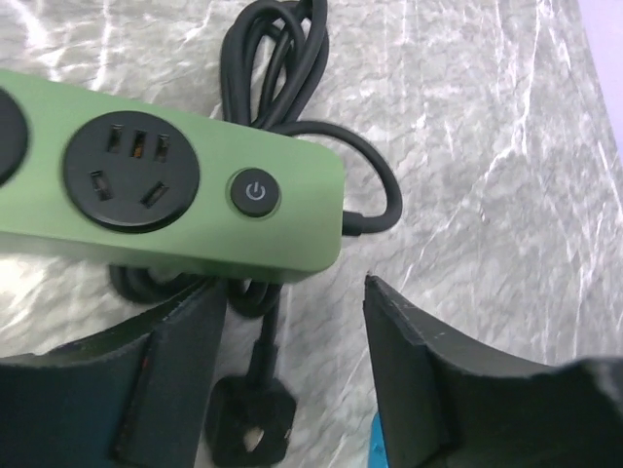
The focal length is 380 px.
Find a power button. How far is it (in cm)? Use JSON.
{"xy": [254, 191], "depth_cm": 12.7}
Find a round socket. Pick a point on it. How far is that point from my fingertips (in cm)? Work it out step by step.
Where the fingertips would meet: pixel (295, 282), depth ≈ 14.9 cm
Round socket: pixel (131, 171), depth ≈ 11.3 cm
Ahead = object depth - fingertip depth = 11.3 - 14.9 = -3.6 cm
Right of the fingertips ≈ -4.7 cm
Down from the fingertips ≈ -3.7 cm
Total distance = √(ahead² + right² + down²) = √((-3.6)² + (-4.7)² + (-3.7)²) = 7.0 cm
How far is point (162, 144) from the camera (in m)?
0.119
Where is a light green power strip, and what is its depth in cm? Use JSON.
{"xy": [225, 209], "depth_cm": 12.4}
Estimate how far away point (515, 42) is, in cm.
33.6
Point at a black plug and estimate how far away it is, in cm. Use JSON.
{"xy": [248, 424], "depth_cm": 15.7}
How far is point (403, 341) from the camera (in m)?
0.091
